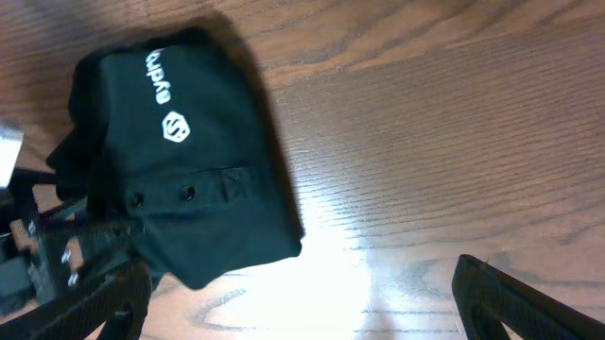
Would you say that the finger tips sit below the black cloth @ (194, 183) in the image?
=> Yes.
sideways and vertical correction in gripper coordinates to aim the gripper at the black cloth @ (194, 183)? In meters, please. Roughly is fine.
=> Move 0.09 m left and 0.04 m down.
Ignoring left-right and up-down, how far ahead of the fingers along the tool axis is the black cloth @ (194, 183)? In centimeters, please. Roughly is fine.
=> Around 15 cm to go.
